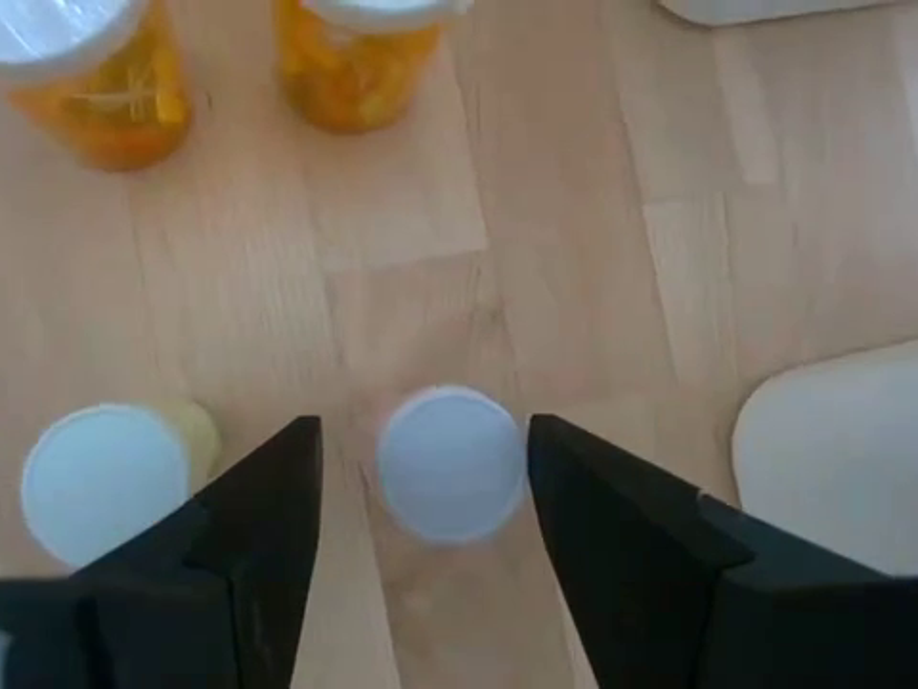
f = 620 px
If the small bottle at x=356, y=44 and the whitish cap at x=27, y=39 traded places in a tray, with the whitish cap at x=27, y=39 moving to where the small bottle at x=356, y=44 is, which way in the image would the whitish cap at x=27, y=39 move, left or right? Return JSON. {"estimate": "right"}
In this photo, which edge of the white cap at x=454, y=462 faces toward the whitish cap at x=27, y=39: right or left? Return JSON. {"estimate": "left"}
